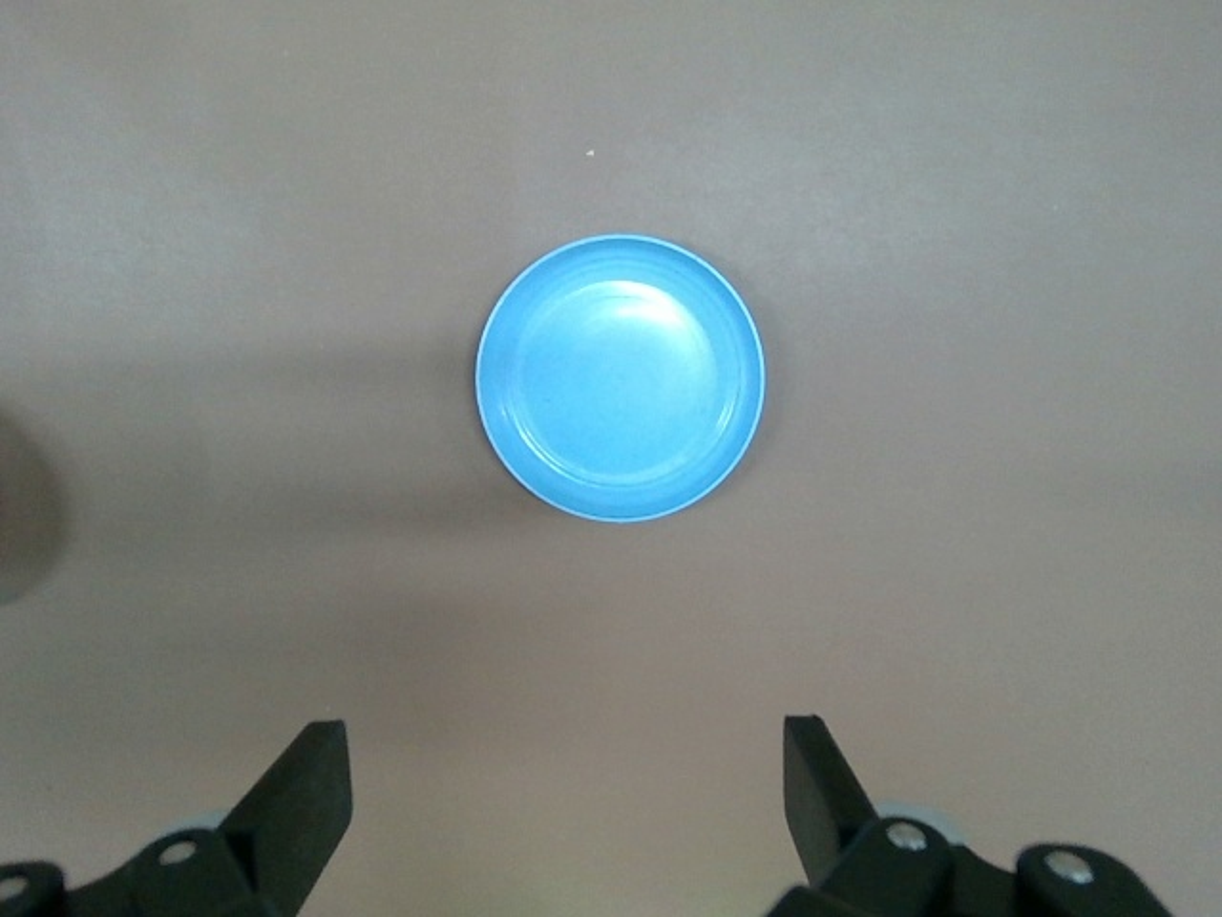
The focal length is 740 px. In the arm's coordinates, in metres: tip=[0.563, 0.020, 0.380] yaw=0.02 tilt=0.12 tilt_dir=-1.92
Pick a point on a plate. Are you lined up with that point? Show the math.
Plate: at (619, 377)
Where the gripper would land: (618, 426)
Offset right in the image ≈ 0.002 m
Offset up in the image ≈ 0.035 m
Image right, in the arm's axes = (cos(yaw), sin(yaw)) = (cos(0.02), sin(0.02)) = (1.000, 0.020)
Image up, in the arm's axes = (-sin(yaw), cos(yaw)) = (-0.020, 1.000)
Move = offset right × image right + offset up × image up = 0.002 × (1.000, 0.020) + 0.035 × (-0.020, 1.000) = (0.001, 0.035) m
New position = tip + move = (0.563, 0.020) + (0.001, 0.035) = (0.564, 0.055) m
Length of the move = √(0.001² + 0.035²) = 0.035 m
Lined up (within 0.02 m)? 0.035 ≥ 0.02, so no
